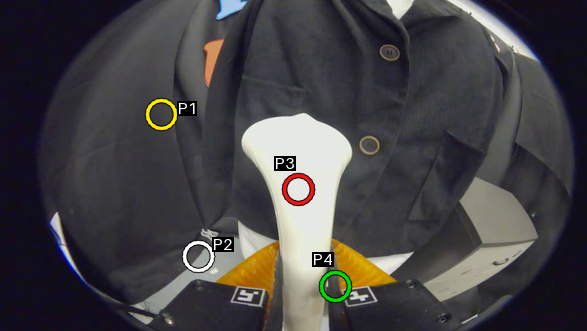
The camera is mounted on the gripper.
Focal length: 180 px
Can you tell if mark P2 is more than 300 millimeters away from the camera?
yes
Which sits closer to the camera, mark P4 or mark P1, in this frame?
mark P4
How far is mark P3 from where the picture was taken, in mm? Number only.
115
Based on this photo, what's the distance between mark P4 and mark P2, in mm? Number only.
929
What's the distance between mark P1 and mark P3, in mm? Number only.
612
